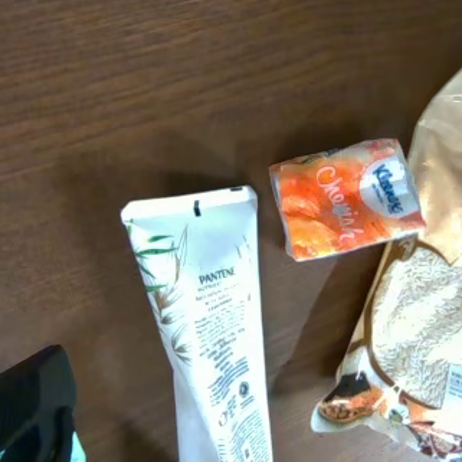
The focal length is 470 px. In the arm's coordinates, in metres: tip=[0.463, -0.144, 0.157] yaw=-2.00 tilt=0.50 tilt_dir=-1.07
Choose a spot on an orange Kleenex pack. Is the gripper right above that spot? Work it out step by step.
Orange Kleenex pack: at (346, 196)
Going straight down, the gripper lands at: (202, 258)
Offset right in the image ≈ 0.076 m
Offset up in the image ≈ 0.028 m
Image right, in the arm's axes = (cos(yaw), sin(yaw)) = (cos(-2.00), sin(-2.00)) = (-0.416, -0.909)
Image up, in the arm's axes = (-sin(yaw), cos(yaw)) = (0.909, -0.416)
Move = offset right · image right + offset up · image up = 0.076 · (-0.416, -0.909) + 0.028 · (0.909, -0.416) = (-0.006, -0.081) m
New position = tip + move = (0.463, -0.144) + (-0.006, -0.081) = (0.457, -0.225) m
Length of the move = √((-0.006)² + (-0.081)²) = 0.081 m
Lined up (within 0.02 m)? 0.081 ≥ 0.02, so no
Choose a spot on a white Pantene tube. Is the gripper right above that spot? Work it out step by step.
White Pantene tube: at (190, 231)
Going straight down, the gripper lands at: (202, 258)
Offset right in the image ≈ -0.005 m
Offset up in the image ≈ 0.012 m
Image right, in the arm's axes = (cos(yaw), sin(yaw)) = (cos(-2.00), sin(-2.00)) = (-0.416, -0.909)
Image up, in the arm's axes = (-sin(yaw), cos(yaw)) = (0.909, -0.416)
Move = offset right · image right + offset up · image up = -0.005 · (-0.416, -0.909) + 0.012 · (0.909, -0.416) = (0.013, 0.000) m
New position = tip + move = (0.463, -0.144) + (0.013, 0.000) = (0.476, -0.144) m
Length of the move = √(0.013² + 0.000²) = 0.013 m
Lined up (within 0.02 m)? 0.013 < 0.02, so yes
